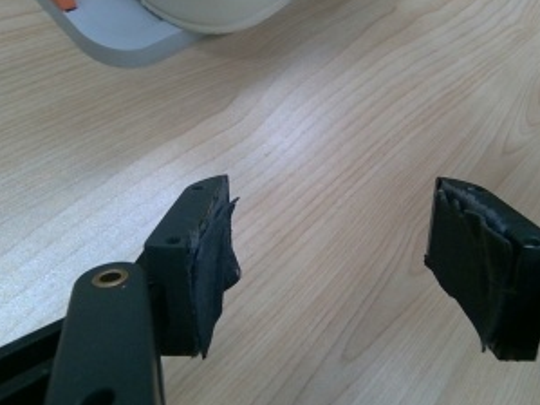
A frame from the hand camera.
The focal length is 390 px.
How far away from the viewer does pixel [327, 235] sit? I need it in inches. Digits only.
7.6

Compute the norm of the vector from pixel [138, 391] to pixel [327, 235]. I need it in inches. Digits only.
5.9

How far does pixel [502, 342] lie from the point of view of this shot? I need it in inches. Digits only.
3.0

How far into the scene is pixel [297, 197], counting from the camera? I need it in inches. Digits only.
7.7

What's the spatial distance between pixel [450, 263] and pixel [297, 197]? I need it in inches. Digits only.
4.2

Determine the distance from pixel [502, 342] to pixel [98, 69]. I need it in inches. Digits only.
7.5

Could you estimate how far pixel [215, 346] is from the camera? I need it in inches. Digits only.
6.2

